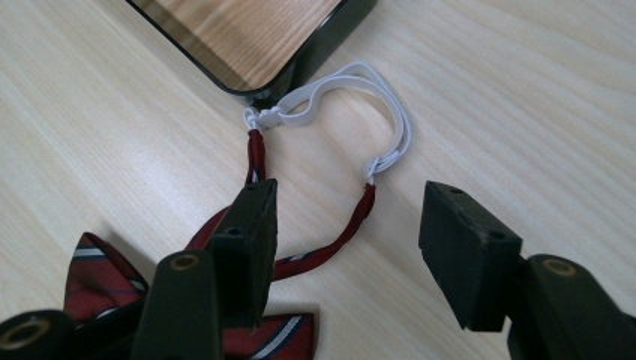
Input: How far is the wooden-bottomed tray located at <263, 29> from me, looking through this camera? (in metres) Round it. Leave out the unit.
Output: 0.16
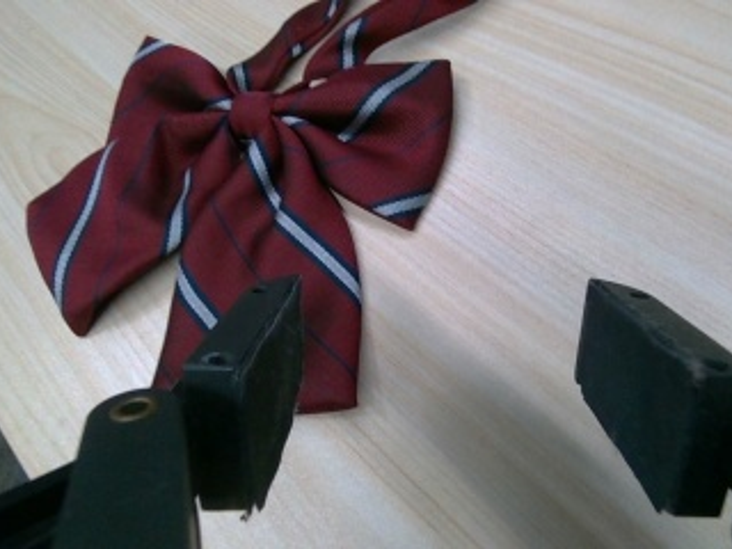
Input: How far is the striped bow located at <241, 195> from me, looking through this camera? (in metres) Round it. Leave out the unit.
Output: 0.16
